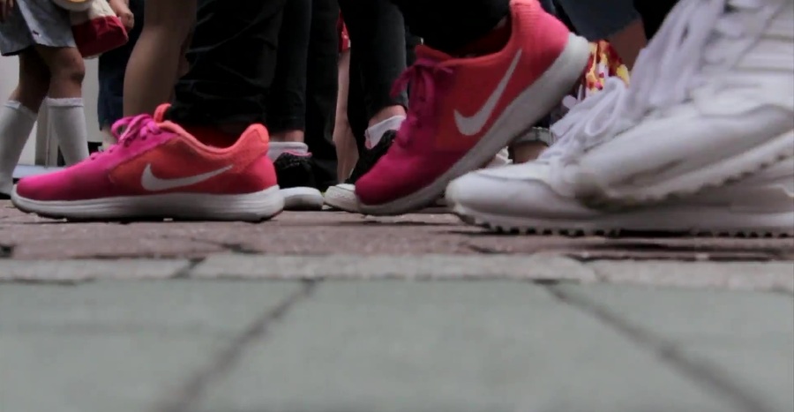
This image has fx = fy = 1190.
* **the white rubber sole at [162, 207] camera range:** 1.27 m.
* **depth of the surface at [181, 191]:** 1.25 m.
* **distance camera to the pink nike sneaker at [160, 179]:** 1.25 m.
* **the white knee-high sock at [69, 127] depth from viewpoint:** 2.14 m.
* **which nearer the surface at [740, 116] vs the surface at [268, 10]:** The surface at [740, 116].
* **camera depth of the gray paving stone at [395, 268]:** 0.82 m.
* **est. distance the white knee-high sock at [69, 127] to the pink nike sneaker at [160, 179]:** 0.96 m.
